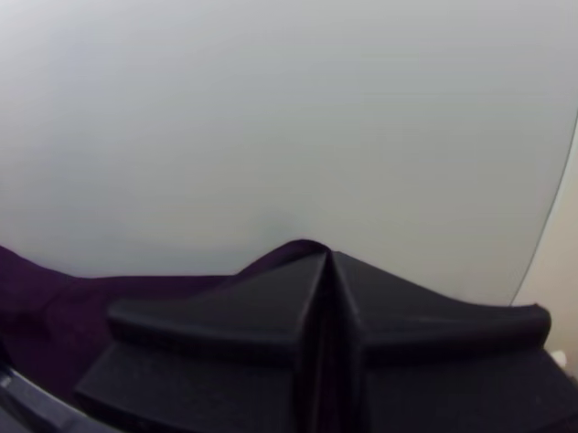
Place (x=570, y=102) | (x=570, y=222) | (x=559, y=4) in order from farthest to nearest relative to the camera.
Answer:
(x=570, y=222)
(x=570, y=102)
(x=559, y=4)

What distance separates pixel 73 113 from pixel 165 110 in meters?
0.19

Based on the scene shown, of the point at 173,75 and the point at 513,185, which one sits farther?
the point at 513,185

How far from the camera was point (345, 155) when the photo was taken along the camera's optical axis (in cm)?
48.1

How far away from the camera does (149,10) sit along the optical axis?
14.75 inches

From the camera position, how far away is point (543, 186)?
0.52 metres

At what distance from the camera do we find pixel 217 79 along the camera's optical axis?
1.400 ft

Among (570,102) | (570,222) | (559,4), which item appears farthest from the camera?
(570,222)

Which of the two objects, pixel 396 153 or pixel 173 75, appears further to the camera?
pixel 396 153

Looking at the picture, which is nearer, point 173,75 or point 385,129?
point 173,75

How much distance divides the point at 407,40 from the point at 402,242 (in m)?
0.35

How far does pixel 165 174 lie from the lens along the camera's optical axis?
1.601 feet

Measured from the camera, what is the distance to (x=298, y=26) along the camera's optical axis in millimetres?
394

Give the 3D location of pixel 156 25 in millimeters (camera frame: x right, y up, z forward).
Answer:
(-215, 281, 386)

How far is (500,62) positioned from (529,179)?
25.8 centimetres

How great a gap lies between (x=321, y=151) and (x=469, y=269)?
0.42 m

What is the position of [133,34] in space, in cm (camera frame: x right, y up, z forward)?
(-25.7, 27.2, 39.0)

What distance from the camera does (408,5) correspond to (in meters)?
0.37

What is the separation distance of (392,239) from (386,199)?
0.273ft

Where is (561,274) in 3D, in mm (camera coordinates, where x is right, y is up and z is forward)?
(740, -194, 621)

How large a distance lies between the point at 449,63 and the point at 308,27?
23.6 cm

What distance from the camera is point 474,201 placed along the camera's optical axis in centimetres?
52.3

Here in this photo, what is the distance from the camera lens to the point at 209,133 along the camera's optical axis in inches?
18.19
